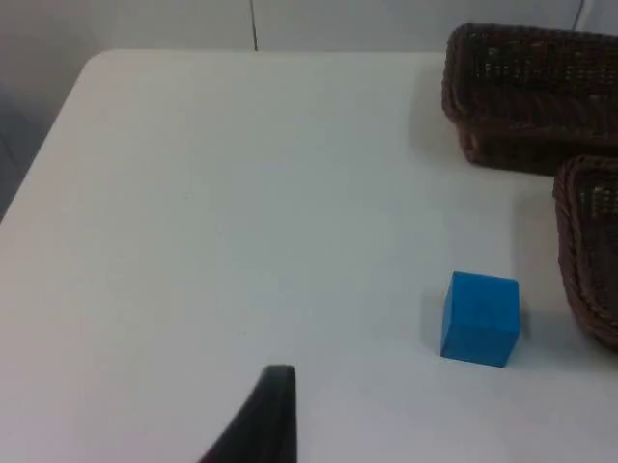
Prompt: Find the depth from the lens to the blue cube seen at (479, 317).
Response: 428 mm

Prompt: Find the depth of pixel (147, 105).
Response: 685 mm

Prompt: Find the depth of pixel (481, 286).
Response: 446 mm

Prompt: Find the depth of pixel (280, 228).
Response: 553 mm

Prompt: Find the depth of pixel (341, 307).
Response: 492 mm

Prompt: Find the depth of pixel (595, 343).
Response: 467 mm

